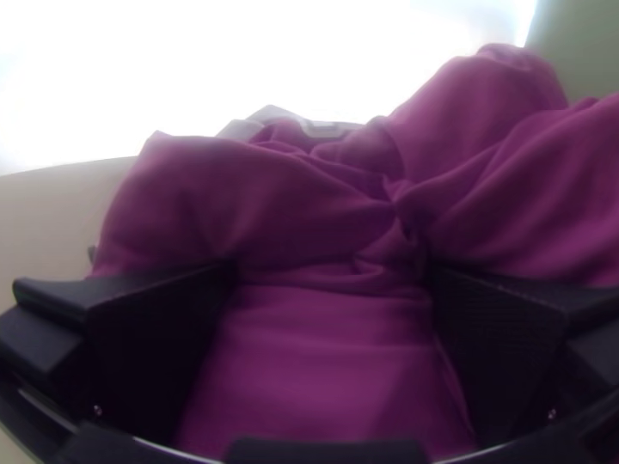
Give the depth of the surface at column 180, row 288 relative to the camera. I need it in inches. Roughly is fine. Roughly 3 in
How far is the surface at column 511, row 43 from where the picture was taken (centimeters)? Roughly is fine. Roughly 37 cm
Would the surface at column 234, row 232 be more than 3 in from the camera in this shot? Yep
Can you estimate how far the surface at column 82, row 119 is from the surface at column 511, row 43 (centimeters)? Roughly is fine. Roughly 84 cm
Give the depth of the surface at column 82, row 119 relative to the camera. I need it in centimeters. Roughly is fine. Roughly 41 cm
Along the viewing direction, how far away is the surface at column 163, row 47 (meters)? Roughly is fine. Roughly 0.37 m
